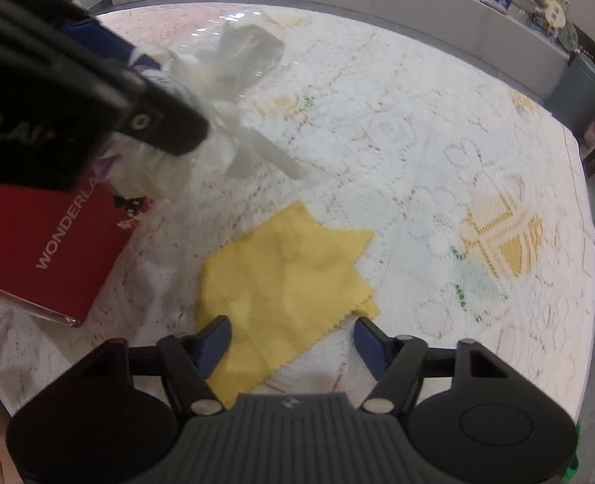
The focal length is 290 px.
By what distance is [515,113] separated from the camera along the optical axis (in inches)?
9.66

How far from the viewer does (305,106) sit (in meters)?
0.224

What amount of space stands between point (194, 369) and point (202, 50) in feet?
0.413

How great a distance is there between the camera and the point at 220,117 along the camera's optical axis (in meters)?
0.113

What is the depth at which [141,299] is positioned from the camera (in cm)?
16.0

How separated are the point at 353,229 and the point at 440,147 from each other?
0.370 feet

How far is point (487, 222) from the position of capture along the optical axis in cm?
18.4

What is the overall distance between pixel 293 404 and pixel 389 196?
162 mm

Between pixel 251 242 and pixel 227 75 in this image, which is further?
pixel 251 242

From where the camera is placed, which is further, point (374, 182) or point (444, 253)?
point (374, 182)

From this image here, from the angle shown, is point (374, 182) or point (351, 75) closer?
point (374, 182)

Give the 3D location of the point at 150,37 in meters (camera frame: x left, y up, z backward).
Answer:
(0.204, 0.289, -0.298)

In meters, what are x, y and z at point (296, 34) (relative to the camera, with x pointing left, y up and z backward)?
(0.001, 0.243, -0.282)

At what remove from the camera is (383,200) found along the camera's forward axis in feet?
0.619

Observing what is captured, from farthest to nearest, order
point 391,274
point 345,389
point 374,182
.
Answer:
point 374,182 → point 391,274 → point 345,389

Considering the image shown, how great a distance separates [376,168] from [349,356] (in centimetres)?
12.8

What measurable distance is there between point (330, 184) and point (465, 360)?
0.143m

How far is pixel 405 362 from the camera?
7.7cm

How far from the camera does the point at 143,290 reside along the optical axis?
0.530 ft

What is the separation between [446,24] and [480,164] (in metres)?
1.324

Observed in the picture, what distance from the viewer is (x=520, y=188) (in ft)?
0.653

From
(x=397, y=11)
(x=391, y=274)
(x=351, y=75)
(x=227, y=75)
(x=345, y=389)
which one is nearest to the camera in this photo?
(x=227, y=75)

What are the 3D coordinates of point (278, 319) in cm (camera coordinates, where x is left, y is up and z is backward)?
(1.0, -4.1, -15.4)
